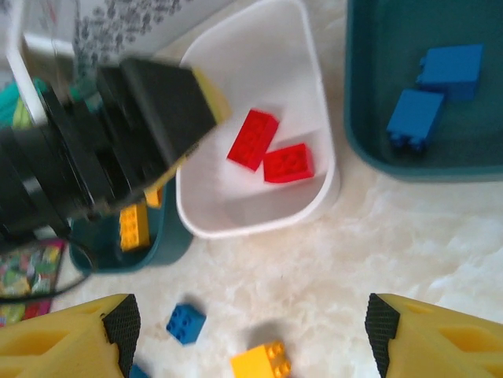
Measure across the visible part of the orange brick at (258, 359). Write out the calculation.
Actual span ≈ 5.3 cm
Endpoints: (231, 359), (288, 359)
Span in the image = 288 - 231 = 57 px
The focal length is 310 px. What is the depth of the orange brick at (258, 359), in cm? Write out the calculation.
Distance from the camera = focal length · actual span / span in the image = 310 · 5.3 / 57 = 28.8 cm
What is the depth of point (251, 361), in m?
0.270
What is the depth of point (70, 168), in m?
0.157
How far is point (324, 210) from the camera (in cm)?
30.2
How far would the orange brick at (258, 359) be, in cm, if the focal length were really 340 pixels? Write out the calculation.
Distance from the camera = focal length · actual span / span in the image = 340 · 5.3 / 57 = 31.6 cm
